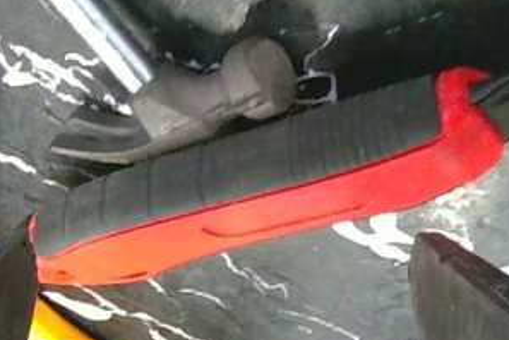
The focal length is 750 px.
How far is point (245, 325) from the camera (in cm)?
25.0
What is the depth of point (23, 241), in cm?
13.9
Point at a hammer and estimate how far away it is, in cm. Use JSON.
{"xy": [189, 102], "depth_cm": 17.0}
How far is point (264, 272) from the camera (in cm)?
22.7
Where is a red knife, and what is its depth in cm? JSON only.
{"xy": [275, 181], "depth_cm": 16.2}
